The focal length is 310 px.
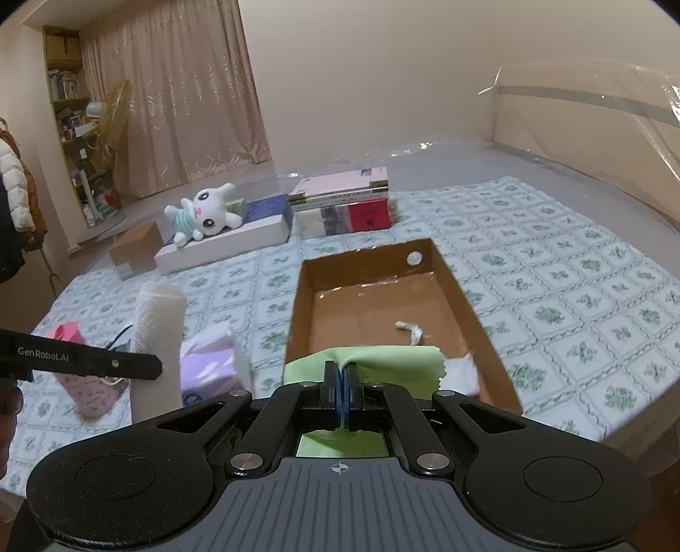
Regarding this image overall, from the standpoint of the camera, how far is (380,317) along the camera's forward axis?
17.99 inches

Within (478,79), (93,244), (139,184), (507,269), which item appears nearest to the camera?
(507,269)

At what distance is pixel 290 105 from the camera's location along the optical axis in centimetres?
131.6

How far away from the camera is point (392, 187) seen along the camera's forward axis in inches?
38.24

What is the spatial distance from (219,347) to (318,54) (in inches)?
57.26

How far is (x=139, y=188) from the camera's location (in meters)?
2.051

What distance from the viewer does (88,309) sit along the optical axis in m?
0.673

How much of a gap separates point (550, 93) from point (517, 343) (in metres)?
1.274

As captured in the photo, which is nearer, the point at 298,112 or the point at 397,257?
the point at 397,257

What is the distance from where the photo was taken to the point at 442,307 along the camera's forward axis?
0.444 meters

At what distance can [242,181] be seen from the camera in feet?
5.234

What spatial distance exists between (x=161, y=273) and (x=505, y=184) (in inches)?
41.09

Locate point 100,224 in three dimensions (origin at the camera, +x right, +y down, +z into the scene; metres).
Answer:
(-1.590, -0.461, 1.647)

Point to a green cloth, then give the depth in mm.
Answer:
(365, 361), 130 mm

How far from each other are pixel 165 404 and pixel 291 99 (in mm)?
1489

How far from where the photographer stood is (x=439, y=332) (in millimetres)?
407

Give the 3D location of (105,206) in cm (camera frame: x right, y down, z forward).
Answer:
(-172.7, -64.4, 182.5)

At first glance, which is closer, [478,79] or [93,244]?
[478,79]
